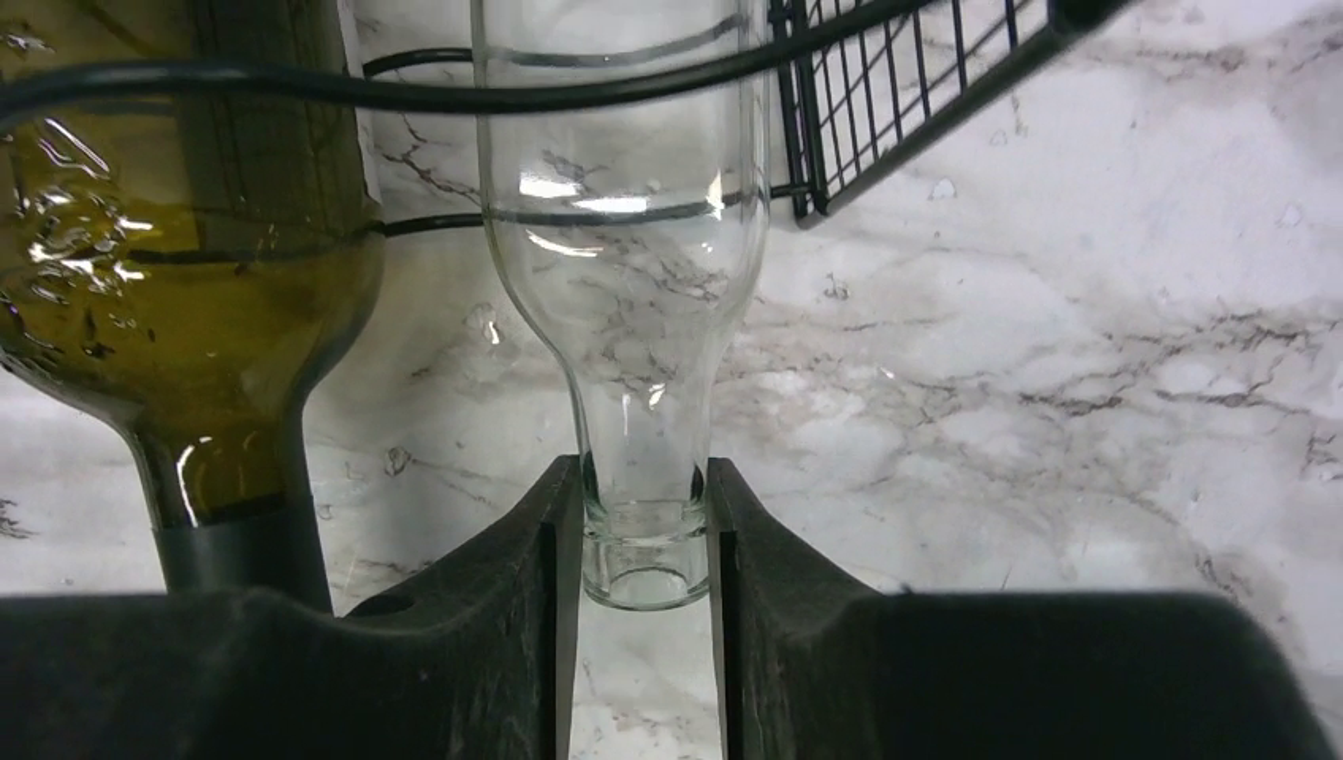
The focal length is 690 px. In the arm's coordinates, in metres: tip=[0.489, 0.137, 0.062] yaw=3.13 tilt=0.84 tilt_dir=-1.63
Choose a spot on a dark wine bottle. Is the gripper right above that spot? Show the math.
Dark wine bottle: at (194, 238)
Spot straight below the gripper: (651, 471)
Gap right in the picture ≈ -0.078 m
Gap up in the picture ≈ 0.046 m
Picture right, in the arm's axes = (cos(yaw), sin(yaw)) = (cos(3.13), sin(3.13)) = (-1.000, 0.012)
Picture up, in the arm's axes = (-sin(yaw), cos(yaw)) = (-0.012, -1.000)
Move = gap right * picture right + gap up * picture up = -0.078 * (-1.000, 0.012) + 0.046 * (-0.012, -1.000) = (0.077, -0.047) m
Target = tip + move = (0.489, 0.137) + (0.077, -0.047) = (0.566, 0.090) m
Distance to move = sqrt(0.077^2 + (-0.047)^2) = 0.090 m
Lined up (within 0.02 m)? 0.090 >= 0.02, so no
